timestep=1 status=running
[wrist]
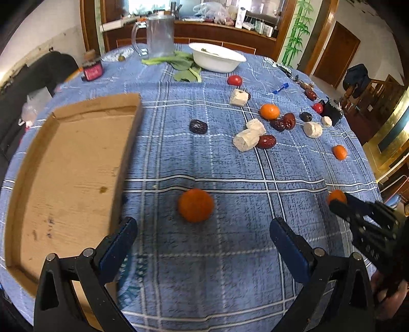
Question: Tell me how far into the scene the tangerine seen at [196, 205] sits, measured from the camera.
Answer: Around 14.3 cm

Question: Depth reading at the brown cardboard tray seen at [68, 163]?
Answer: Around 16.9 cm

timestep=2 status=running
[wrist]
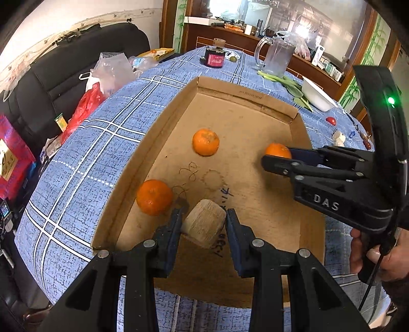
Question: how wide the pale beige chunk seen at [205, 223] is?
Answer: Around 2.6 cm

